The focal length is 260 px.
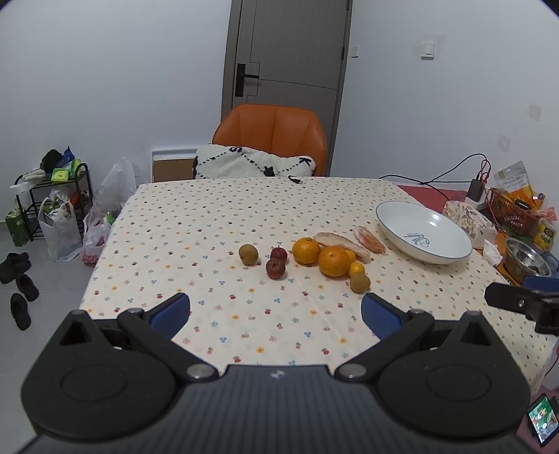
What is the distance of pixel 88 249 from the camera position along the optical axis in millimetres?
1227

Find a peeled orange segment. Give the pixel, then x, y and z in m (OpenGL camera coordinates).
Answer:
(369,239), at (0.150, -0.011, -0.404)

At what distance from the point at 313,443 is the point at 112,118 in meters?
1.902

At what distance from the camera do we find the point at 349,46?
1.507m

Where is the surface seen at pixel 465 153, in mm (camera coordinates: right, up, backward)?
(810, 344, -858)

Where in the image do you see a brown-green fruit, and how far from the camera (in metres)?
[248, 254], 0.340 metres

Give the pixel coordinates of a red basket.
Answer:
[510,211]

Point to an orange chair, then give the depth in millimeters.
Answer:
(270, 134), 1052 millimeters

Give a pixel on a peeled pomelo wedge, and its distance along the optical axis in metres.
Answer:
(344,246), 0.370 metres

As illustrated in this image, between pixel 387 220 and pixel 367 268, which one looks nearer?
pixel 367 268

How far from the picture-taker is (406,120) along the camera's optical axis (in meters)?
1.177

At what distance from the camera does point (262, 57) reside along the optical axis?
1.447 metres

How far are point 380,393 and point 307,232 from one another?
39.1 centimetres

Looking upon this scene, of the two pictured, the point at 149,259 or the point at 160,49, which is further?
the point at 160,49

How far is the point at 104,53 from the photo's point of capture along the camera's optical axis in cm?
109.7

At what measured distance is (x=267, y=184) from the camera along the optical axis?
0.610m

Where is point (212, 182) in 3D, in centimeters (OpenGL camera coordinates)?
(-15.1, 12.1, -59.4)

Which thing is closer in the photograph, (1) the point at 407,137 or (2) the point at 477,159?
(2) the point at 477,159

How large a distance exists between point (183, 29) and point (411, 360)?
73.75 inches

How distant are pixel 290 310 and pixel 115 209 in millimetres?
1549

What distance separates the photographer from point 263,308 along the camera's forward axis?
285 mm

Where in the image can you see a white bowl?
[424,232]

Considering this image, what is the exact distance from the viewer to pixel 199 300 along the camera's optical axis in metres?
0.284
